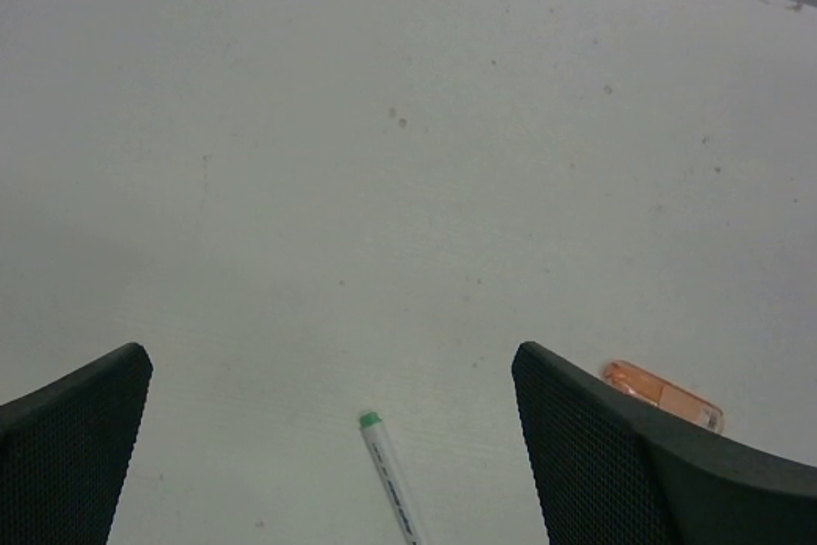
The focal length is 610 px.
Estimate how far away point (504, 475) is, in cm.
37.9
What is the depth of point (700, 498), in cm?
7.1
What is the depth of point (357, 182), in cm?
42.2
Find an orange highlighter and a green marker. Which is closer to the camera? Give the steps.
Orange highlighter: at (623, 375), depth ≈ 40.4 cm
Green marker: at (373, 429), depth ≈ 36.7 cm
Compare the depths: 36.7 < 40.4
Closer to the camera: green marker
